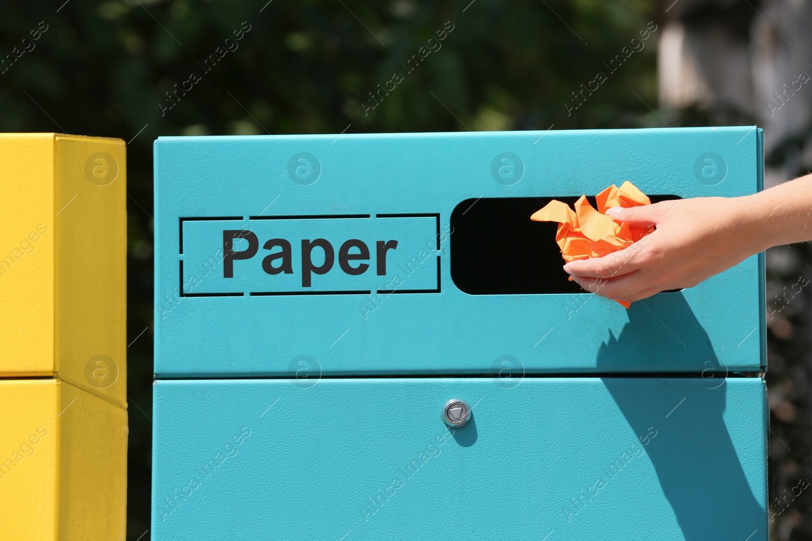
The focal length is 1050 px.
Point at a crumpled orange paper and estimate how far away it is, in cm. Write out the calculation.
Location: (595, 224)
Edges: (532, 219), (650, 203)
Apparent size = sqrt((650 - 532)^2 + (219 - 203)^2) = 119 px
Real size ≈ 9.5 cm
Depth = focal length * real size / apparent size = 1050 * 9.5 / 119 = 83.8 cm
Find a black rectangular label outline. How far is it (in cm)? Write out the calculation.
Location: (304, 217)
Edges: (180, 261), (438, 244)
Apparent size = sqrt((438 - 180)^2 + (261 - 244)^2) = 259 px
Real size ≈ 21.7 cm
Depth = focal length * real size / apparent size = 1050 * 21.7 / 259 = 88.0 cm
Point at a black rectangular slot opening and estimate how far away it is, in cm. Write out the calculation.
Location: (510, 247)
Edges: (451, 250), (679, 198)
Apparent size = sqrt((679 - 451)^2 + (250 - 198)^2) = 234 px
Real size ≈ 22.4 cm
Depth = focal length * real size / apparent size = 1050 * 22.4 / 234 = 100.5 cm
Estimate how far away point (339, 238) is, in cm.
88.2
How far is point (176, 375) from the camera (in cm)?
88.3
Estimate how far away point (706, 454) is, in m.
0.867
